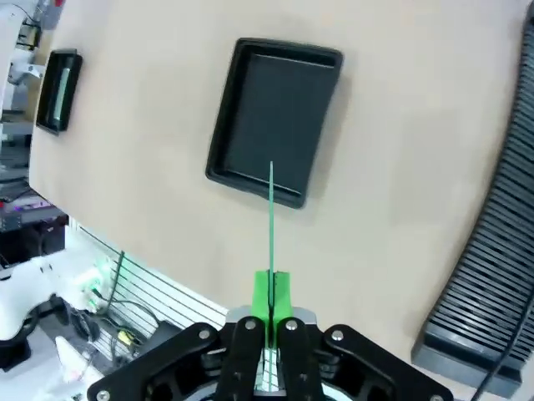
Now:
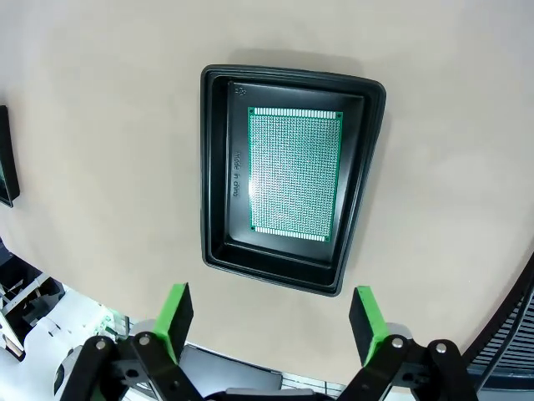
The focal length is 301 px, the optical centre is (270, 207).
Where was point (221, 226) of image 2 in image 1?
[224, 153]
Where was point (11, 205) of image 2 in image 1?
[56, 134]
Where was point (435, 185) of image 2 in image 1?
[383, 132]
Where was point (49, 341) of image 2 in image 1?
[38, 275]
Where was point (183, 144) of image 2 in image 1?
[212, 93]
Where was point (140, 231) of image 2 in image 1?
[160, 160]
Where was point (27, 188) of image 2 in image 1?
[75, 125]
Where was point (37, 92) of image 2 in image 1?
[114, 50]
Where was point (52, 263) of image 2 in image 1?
[70, 196]
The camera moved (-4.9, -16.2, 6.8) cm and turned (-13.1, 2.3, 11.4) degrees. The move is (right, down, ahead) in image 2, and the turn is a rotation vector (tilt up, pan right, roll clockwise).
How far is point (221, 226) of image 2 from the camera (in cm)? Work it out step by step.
Match in image 1: (224, 153)
Lens distortion: small
Without the rotation = (224, 153) rotated by (13.1, -2.3, -11.4) degrees = (190, 90)
Shift in y = 90 − 226 = -136 px
Pixels from centre = 90 − 207 = -117 px
Depth = (focal length × move down − pixels from centre × move ahead) ÷ shift = (301 × (-16.2) − (-117) × 6.8) ÷ (-136) = (-4876.2 − (-795.6)) ÷ (-136) = -4080.6 ÷ (-136) = 30.0 cm
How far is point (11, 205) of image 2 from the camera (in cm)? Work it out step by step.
Match in image 1: (56, 134)
Lens distortion: too large to triangulate
Depth ≈ 37.6 cm
